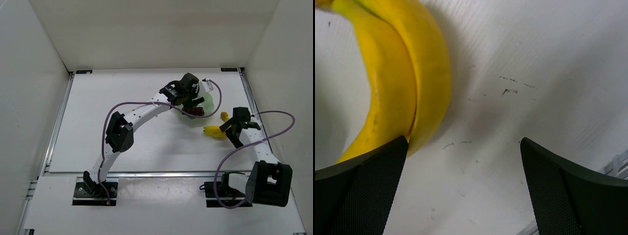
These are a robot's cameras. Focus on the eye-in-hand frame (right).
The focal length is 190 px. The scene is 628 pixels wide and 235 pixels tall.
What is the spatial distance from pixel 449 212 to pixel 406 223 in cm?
7.0

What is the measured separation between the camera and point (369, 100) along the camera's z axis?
196 millimetres

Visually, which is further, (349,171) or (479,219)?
(479,219)

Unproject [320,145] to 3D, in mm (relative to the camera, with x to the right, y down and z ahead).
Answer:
(-183, 30, 230)

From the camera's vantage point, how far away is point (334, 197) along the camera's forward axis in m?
0.072

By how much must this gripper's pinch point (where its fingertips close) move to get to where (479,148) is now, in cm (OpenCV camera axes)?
(1.5, 1.3, 5.2)

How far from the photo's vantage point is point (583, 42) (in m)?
0.151

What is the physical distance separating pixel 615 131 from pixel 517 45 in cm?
12.0

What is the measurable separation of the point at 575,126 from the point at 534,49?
0.267ft

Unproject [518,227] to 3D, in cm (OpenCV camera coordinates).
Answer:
(6.0, 13.4, 23.9)

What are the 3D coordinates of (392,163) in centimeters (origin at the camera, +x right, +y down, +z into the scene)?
(-5.2, 2.8, 12.4)

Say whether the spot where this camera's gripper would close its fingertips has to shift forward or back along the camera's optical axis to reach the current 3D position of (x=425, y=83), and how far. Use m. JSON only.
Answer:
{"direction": "back", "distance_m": 0.019}

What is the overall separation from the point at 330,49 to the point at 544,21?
0.640 feet

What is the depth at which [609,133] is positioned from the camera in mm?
176

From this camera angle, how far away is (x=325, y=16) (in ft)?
0.556

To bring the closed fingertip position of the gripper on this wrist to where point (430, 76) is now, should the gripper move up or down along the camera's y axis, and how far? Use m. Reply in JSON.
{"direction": "up", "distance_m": 0.047}

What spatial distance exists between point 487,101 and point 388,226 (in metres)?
0.236

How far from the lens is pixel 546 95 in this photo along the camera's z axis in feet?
0.560

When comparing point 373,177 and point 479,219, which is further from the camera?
point 479,219

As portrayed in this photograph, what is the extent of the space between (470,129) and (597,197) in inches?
5.57

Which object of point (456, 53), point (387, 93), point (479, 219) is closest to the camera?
point (387, 93)

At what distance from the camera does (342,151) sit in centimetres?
22.8

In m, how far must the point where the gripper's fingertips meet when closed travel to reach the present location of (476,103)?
0.048

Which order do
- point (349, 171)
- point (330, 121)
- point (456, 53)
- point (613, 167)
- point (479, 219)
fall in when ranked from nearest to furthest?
point (349, 171) → point (456, 53) → point (613, 167) → point (330, 121) → point (479, 219)

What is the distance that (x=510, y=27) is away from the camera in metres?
0.153

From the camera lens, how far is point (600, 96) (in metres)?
0.165
